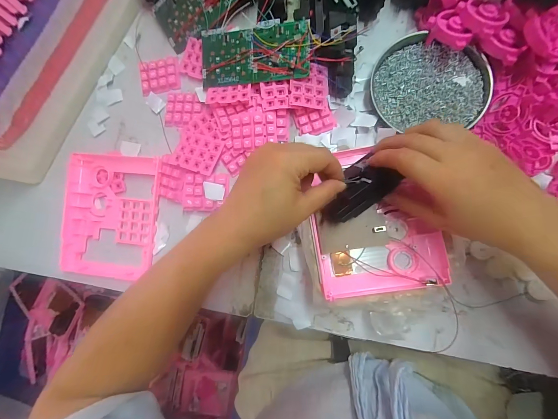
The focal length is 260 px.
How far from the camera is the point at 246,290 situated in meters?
0.33

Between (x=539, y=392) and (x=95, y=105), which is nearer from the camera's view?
(x=95, y=105)

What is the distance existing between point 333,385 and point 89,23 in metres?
0.59

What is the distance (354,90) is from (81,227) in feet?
1.38

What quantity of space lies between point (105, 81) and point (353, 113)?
370 millimetres

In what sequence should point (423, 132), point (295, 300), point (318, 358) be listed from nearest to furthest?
point (423, 132)
point (295, 300)
point (318, 358)

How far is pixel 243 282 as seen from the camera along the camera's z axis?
32.9 cm

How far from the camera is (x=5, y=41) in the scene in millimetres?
399

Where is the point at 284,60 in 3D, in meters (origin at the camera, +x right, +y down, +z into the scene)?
(0.007, -0.185, 0.320)

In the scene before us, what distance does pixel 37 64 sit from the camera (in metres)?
0.39

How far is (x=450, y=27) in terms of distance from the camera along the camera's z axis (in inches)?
11.86

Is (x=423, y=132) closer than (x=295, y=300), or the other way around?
(x=423, y=132)

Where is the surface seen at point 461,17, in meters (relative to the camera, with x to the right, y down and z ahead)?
(0.208, -0.219, 0.295)

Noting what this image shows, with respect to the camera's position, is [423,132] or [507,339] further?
[507,339]

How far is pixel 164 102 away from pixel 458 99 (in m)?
0.39

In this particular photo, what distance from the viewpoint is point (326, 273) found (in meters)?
0.29

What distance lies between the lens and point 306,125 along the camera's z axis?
1.115 feet

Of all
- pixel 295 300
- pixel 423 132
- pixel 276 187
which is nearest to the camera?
pixel 276 187

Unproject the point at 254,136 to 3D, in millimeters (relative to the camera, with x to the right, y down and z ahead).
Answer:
(-32, -93, 329)

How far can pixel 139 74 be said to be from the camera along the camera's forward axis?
38.0cm

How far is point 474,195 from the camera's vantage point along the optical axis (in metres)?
0.19

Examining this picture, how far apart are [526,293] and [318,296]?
240 millimetres

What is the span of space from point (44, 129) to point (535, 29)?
2.065ft
